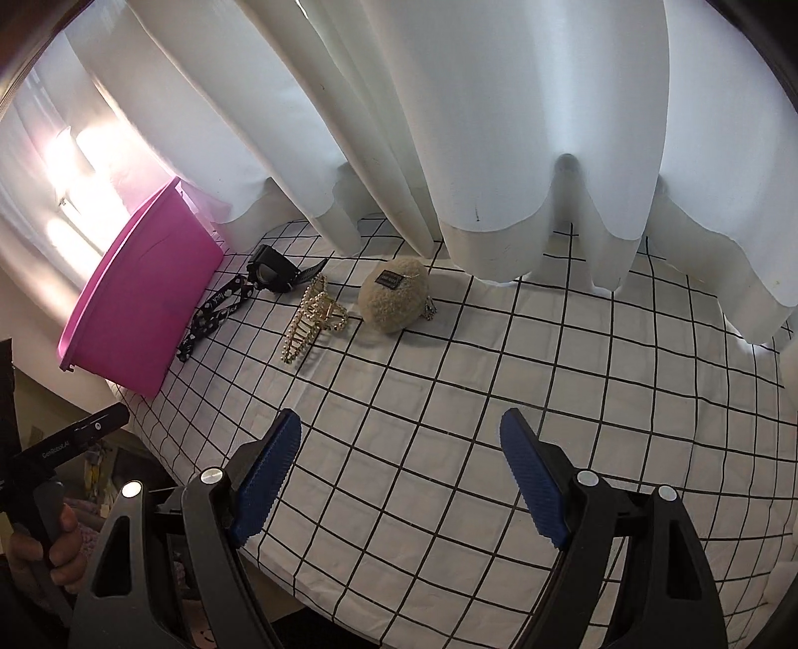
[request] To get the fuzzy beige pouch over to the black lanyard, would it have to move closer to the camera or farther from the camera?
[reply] farther
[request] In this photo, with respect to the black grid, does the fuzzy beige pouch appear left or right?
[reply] left
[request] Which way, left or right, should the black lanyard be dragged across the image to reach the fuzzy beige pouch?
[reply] right
